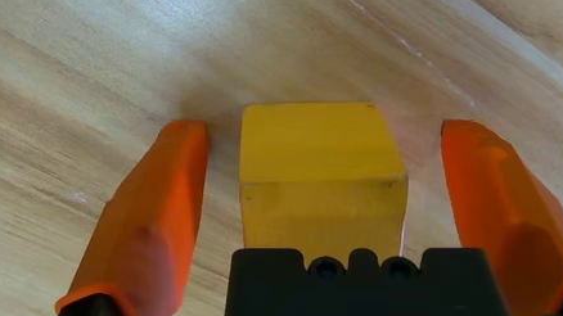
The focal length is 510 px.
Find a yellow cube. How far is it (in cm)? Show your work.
Position in the image: (324, 186)
Edge pixels: (241, 183), (406, 183)
Size in pixels = 406 - 241 = 165 px
True size ≈ 3.7 cm
Depth = focal length × true size / size in pixels = 510 × 3.7 / 165 = 11.4 cm
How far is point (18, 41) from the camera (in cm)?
13.4
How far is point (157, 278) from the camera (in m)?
0.098
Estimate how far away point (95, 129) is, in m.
0.147
